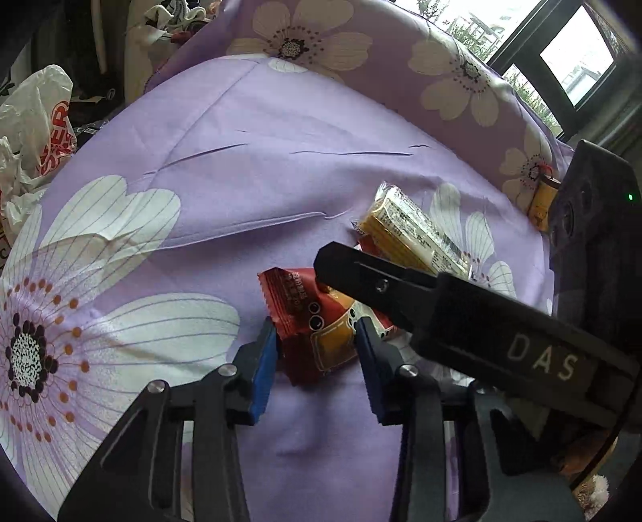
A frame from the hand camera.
1. How far away from the viewer does the red snack packet seen at (316,321) sit?
Options: 113mm | 52mm | 24mm
113mm
2. Is the spot at pixel (166,361) or is the purple flowered bedsheet seen at (249,169) the farther one from the camera?
Options: the purple flowered bedsheet seen at (249,169) | the spot at pixel (166,361)
the purple flowered bedsheet seen at (249,169)
3. At what distance from the camera does the spot at pixel (141,353) appear?
Options: 58mm | 126mm | 39mm | 85mm
85mm
4. How far is the spot at pixel (212,323) from where the picture was taken?
Options: 59mm | 108mm
108mm
5. How far does the spot at pixel (507,178) lie from the point of view of this shot?
Options: 417mm | 900mm
417mm
6. distance camera the spot at pixel (443,203)
Options: 23mm | 240mm | 50mm | 109mm
240mm
7. So is the spot at pixel (141,110) further from the camera than 300mm, would you say?
Options: Yes | No
No
8. If I'm looking through this camera, how far away is the spot at pixel (133,223)?
Options: 345mm | 104mm | 57mm | 189mm
104mm
